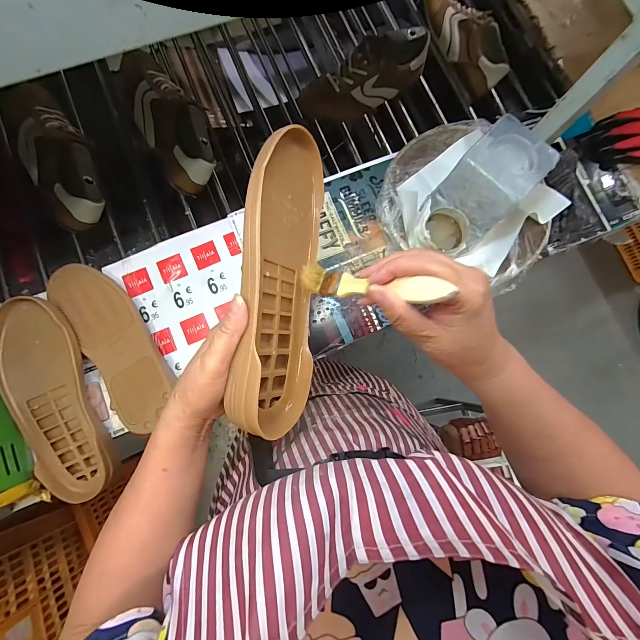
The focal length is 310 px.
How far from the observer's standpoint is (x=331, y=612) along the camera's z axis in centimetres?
17.3

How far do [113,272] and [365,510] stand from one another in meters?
0.499

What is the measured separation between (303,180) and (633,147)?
2.082 ft

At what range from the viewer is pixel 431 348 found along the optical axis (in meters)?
0.231

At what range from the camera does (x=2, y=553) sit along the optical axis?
2.043ft

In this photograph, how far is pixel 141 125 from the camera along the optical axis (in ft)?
1.793

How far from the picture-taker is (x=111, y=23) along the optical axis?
0.805ft

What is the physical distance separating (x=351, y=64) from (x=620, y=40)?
37.5cm

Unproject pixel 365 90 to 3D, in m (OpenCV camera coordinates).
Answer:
(0.083, -0.420, 0.571)

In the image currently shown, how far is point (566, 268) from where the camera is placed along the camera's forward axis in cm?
128.4

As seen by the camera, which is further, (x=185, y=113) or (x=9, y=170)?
(x=9, y=170)

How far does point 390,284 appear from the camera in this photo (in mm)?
229

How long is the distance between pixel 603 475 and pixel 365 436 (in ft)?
0.649

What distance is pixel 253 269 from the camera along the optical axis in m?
0.257

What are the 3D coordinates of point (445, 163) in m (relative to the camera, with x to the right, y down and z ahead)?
(0.215, -0.269, 0.537)

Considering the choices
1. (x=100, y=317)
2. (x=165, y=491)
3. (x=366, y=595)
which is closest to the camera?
(x=366, y=595)

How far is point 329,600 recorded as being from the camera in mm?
178

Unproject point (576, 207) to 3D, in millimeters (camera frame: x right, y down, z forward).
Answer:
(421, -186, 513)

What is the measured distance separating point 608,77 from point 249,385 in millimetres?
553

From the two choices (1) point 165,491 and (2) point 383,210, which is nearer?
(1) point 165,491

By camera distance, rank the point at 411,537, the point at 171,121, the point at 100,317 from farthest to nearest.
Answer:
the point at 171,121
the point at 100,317
the point at 411,537

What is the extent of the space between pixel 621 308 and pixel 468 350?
189.2cm

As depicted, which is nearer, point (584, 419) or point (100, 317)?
point (584, 419)
